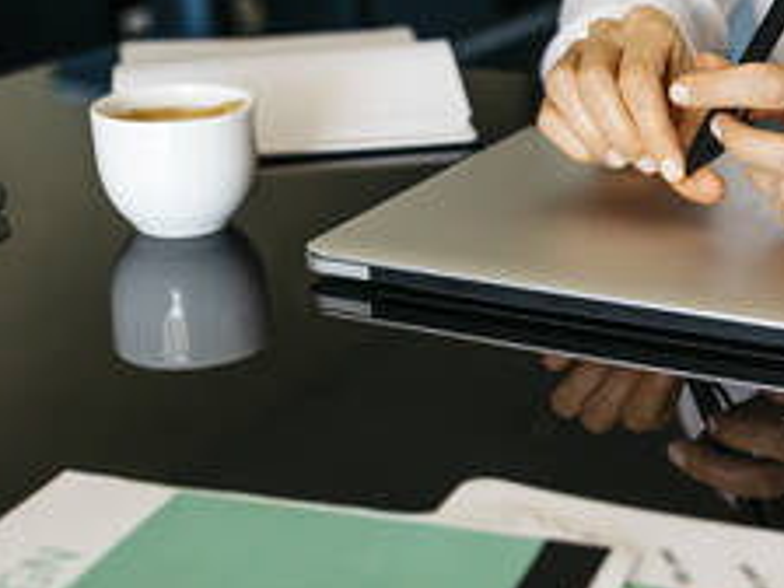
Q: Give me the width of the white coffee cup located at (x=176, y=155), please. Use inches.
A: ~2.5 inches
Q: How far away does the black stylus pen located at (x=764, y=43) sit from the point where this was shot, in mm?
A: ~923 millimeters
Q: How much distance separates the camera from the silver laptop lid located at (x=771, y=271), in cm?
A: ~83.2 centimeters
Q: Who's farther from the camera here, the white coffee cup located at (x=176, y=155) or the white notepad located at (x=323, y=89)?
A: The white notepad
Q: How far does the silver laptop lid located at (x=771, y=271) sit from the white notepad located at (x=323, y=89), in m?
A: ~0.359 meters
